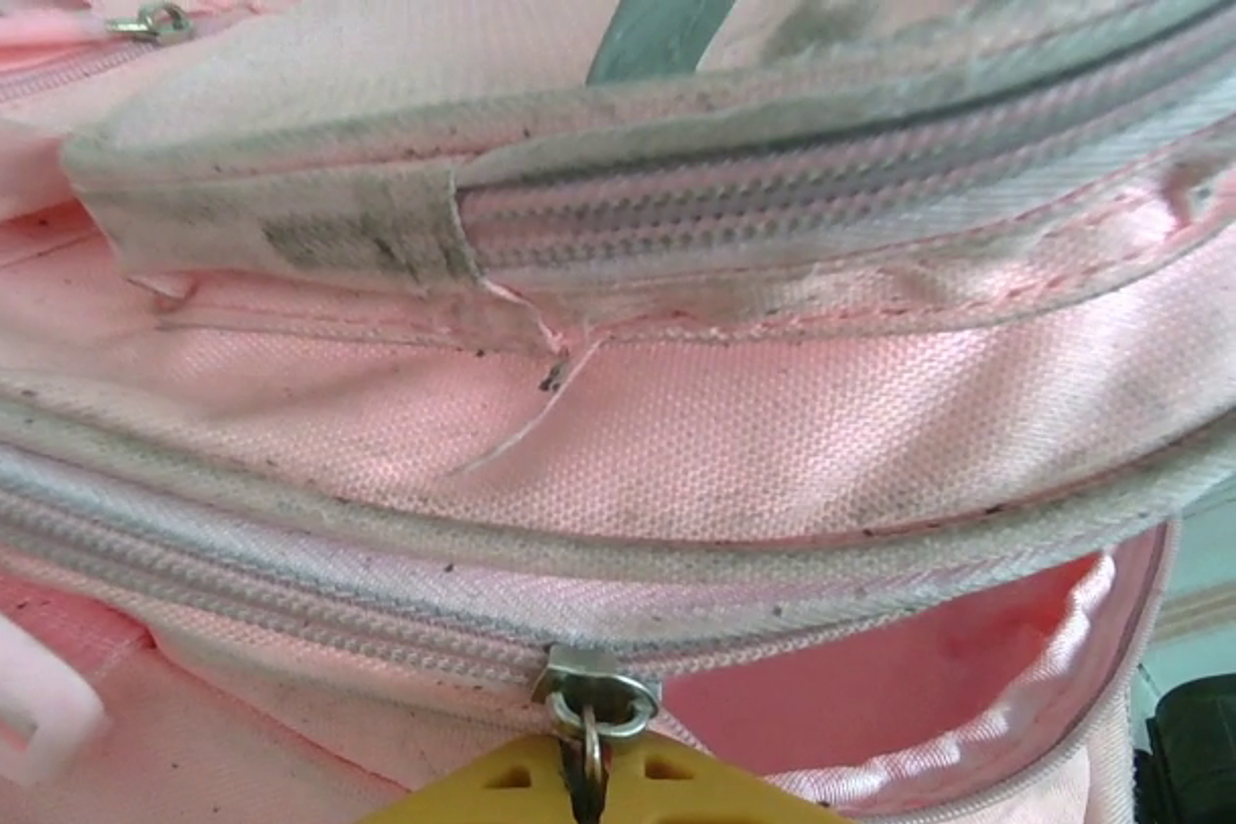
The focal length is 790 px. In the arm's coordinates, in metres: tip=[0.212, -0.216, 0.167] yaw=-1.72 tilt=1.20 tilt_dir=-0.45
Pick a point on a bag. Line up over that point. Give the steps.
Bag: pixel (305, 477)
Going straight down, the gripper lands at: (585, 770)
Error right in the image ≈ -0.039 m
Error up in the image ≈ 0.029 m
Image right, in the arm's axes = (cos(yaw), sin(yaw)) = (cos(-1.72), sin(-1.72)) = (-0.149, -0.989)
Image up, in the arm's axes = (-sin(yaw), cos(yaw)) = (0.989, -0.149)
Move = error right × image right + error up × image up = -0.039 × (-0.149, -0.989) + 0.029 × (0.989, -0.149) = (0.034, 0.034) m
Goal = tip + move = (0.212, -0.216) + (0.034, 0.034) = (0.246, -0.182) m
Distance to move = √(0.034² + 0.034²) = 0.048 m
Lined up before moving (within 0.02 m)? 0.048 ≥ 0.02, so no
